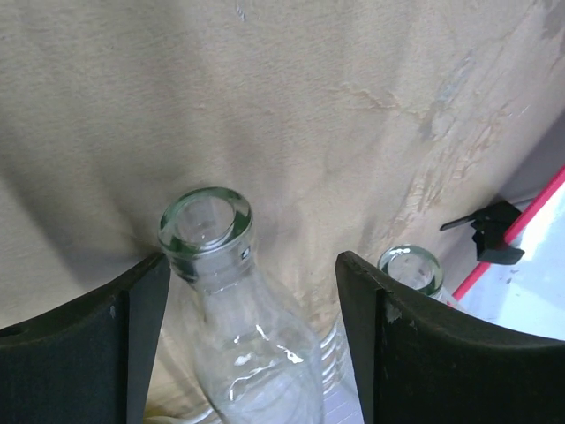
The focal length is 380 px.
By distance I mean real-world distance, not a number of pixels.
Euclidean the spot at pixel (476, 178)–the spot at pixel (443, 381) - 0.220 m.
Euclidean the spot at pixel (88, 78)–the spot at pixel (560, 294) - 0.336 m.
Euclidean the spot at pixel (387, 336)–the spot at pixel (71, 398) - 0.069 m.
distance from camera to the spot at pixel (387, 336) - 0.093 m.
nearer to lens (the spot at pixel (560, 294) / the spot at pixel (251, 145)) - The spot at pixel (251, 145).
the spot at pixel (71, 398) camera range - 0.067 m.
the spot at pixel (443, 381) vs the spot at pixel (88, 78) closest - The spot at pixel (443, 381).
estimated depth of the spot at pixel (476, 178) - 0.257 m.
